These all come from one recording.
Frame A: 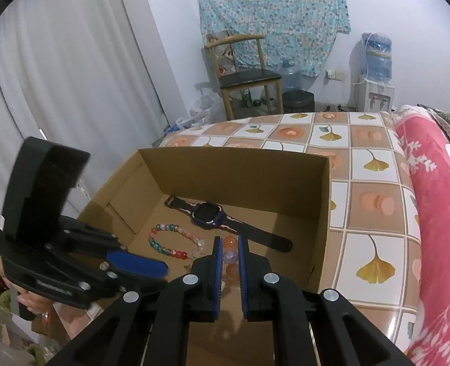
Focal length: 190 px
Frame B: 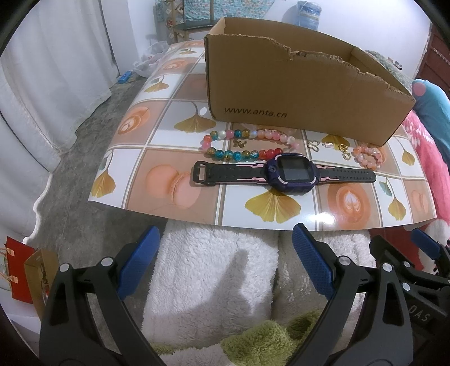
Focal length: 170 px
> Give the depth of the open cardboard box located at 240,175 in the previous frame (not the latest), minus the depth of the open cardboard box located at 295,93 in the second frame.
123 millimetres
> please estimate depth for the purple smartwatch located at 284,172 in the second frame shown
Approximately 132 millimetres
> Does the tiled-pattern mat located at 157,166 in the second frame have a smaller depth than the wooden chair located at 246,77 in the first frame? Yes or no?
Yes
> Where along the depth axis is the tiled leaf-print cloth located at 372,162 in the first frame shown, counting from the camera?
Approximately 278 millimetres
